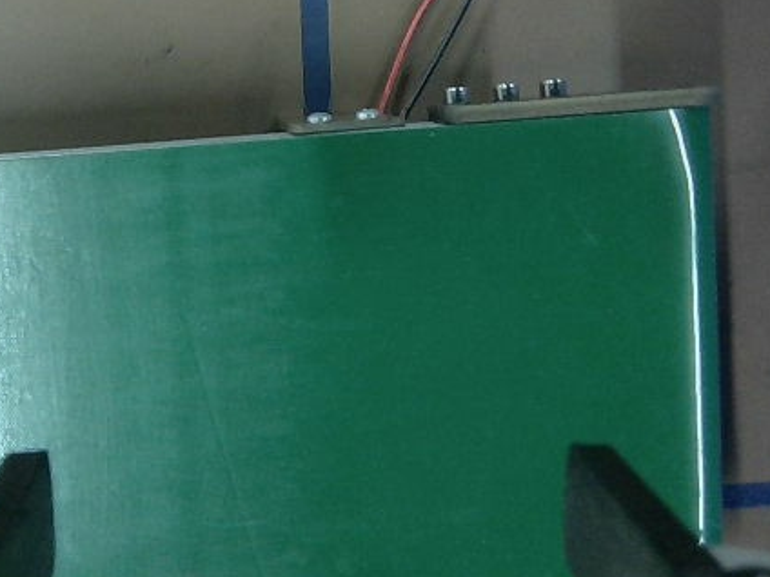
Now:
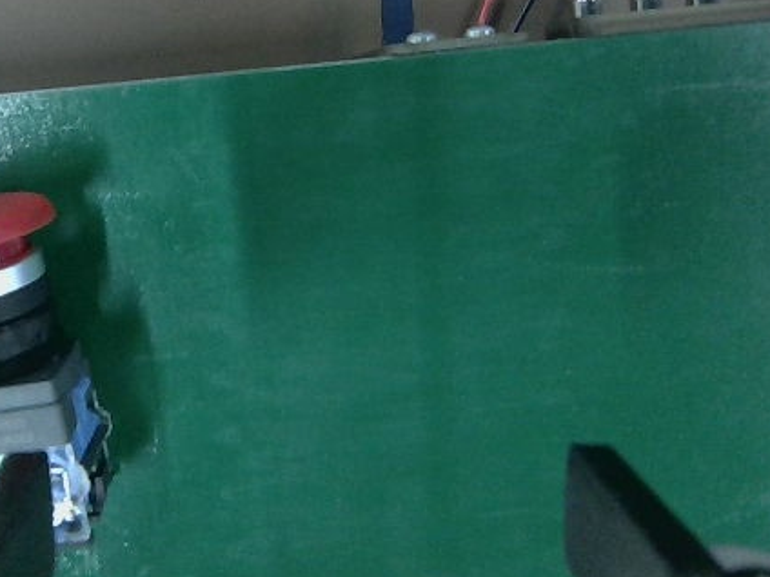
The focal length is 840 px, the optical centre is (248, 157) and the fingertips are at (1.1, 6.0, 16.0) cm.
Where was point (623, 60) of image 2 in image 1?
[482, 146]
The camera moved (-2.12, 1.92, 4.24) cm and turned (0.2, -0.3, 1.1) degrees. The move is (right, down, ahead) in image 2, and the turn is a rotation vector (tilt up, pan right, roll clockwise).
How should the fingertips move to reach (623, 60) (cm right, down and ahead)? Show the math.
In image 1: (482, 146)
Lens distortion: small
Without the rotation = (482, 146) rotated by (-0.2, 0.3, -1.1) degrees = (487, 144)
Shift in x = 487 - 623 = -136 px
Pixels from centre = 487 - 248 = 239 px
Depth = (focal length * move right - pixels from centre * move ahead) / shift = (840 * (-2.12) - 239 * 4.24) / (-136) = (-1780.8 - 1013.36) / (-136) = -2794.16 / (-136) = 20.5 cm
Right of the camera = (x - centre x) * depth / focal length = (623 - 248) * 20.5 / 840 = 9.2 cm
Down from the camera = (y - centre y) * depth / focal length = (60 - 157) * 20.5 / 840 = -2.4 cm
From the fingertips = (right, down, depth) - fingertips = (9.2, -2.4, 20.5) - (1.1, 6.0, 16.0) = (8.1, -8.4, 4.5) cm
Would closing now pinch that exact spot? no
